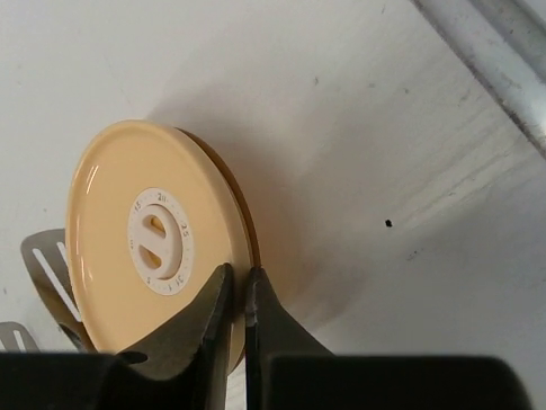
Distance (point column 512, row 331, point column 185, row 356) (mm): 110
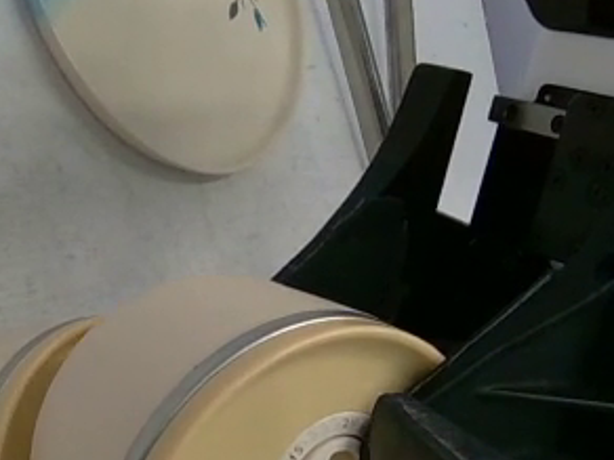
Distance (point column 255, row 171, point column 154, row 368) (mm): 286
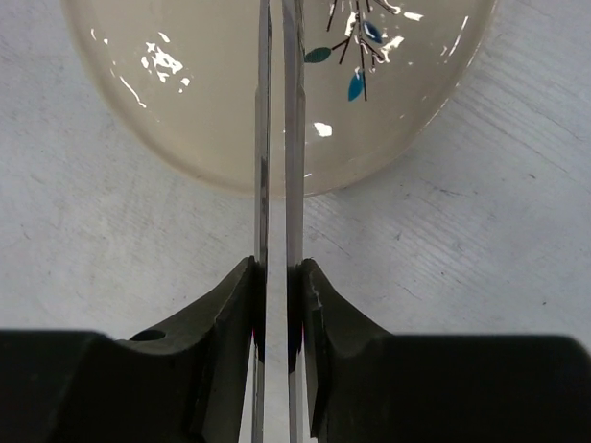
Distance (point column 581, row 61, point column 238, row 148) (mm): 158
